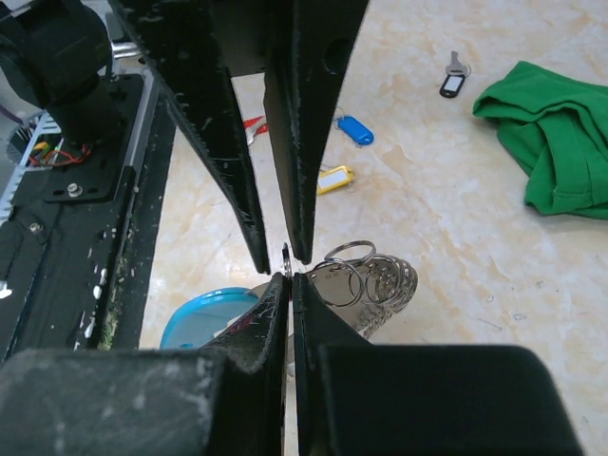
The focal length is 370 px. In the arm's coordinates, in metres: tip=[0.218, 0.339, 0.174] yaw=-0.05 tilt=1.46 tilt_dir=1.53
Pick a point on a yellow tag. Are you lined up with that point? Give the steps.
Yellow tag: at (340, 176)
Spot straight below the gripper: (300, 373)
Gap right in the picture ≈ 0.039 m
Gap up in the picture ≈ 0.187 m
Picture right, in the arm's axes = (cos(yaw), sin(yaw)) = (cos(-0.05), sin(-0.05)) = (0.999, -0.050)
Picture up, in the arm's axes = (-sin(yaw), cos(yaw)) = (0.050, 0.999)
Move = gap right * picture right + gap up * picture up = 0.039 * (0.999, -0.050) + 0.187 * (0.050, 0.999) = (0.048, 0.185) m
Goal = tip + move = (0.218, 0.339) + (0.048, 0.185) = (0.266, 0.524) m
Length of the move = sqrt(0.048^2 + 0.185^2) = 0.191 m
Lined up (within 0.02 m)? 0.191 >= 0.02, so no
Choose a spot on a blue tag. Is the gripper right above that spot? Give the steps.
Blue tag: at (349, 123)
Spot straight below the gripper: (300, 373)
Gap right in the picture ≈ 0.052 m
Gap up in the picture ≈ 0.263 m
Picture right, in the arm's axes = (cos(yaw), sin(yaw)) = (cos(-0.05), sin(-0.05)) = (0.999, -0.050)
Picture up, in the arm's axes = (-sin(yaw), cos(yaw)) = (0.050, 0.999)
Move = gap right * picture right + gap up * picture up = 0.052 * (0.999, -0.050) + 0.263 * (0.050, 0.999) = (0.065, 0.260) m
Goal = tip + move = (0.218, 0.339) + (0.065, 0.260) = (0.283, 0.599) m
Length of the move = sqrt(0.065^2 + 0.260^2) = 0.268 m
Lined up (within 0.02 m)? 0.268 >= 0.02, so no
